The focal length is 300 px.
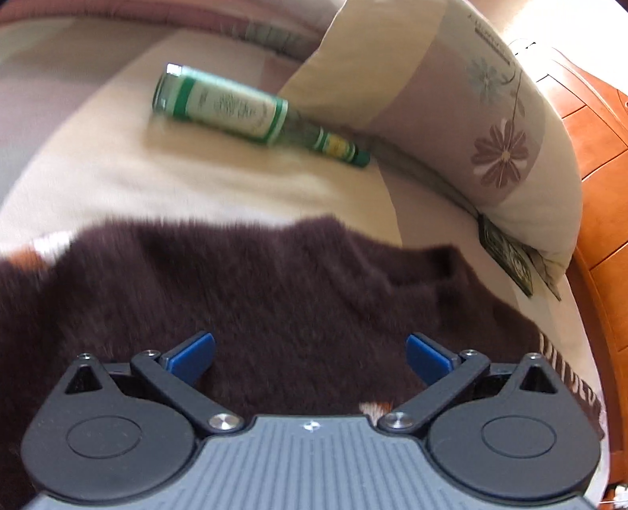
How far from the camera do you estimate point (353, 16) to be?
26.6 cm

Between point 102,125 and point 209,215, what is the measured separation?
5.51 inches

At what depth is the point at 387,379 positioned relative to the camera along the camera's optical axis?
17.8cm

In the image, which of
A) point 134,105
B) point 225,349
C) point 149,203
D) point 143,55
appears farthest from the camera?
point 143,55

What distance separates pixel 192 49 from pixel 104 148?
0.876 feet

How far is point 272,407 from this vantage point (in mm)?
138

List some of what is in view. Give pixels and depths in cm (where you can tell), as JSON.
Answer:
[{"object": "bottle", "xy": [251, 111], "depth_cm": 24.6}, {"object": "orange wooden headboard", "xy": [601, 195]}, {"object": "sweater", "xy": [275, 298], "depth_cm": 17.3}]

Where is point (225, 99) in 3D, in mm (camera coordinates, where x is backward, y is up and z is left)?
(-233, 140, 79)

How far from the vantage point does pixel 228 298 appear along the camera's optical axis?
0.16 meters

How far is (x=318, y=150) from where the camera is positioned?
29.9 cm

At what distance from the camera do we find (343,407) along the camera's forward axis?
15.5 centimetres

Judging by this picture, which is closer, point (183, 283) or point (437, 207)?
point (183, 283)

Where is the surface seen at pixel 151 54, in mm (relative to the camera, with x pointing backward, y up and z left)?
(-285, 272, 217)

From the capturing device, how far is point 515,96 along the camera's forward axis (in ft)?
0.99

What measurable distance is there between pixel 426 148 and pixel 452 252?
0.15 m

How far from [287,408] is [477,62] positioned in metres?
0.42

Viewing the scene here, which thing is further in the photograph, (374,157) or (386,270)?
(374,157)

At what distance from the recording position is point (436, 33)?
0.26 meters
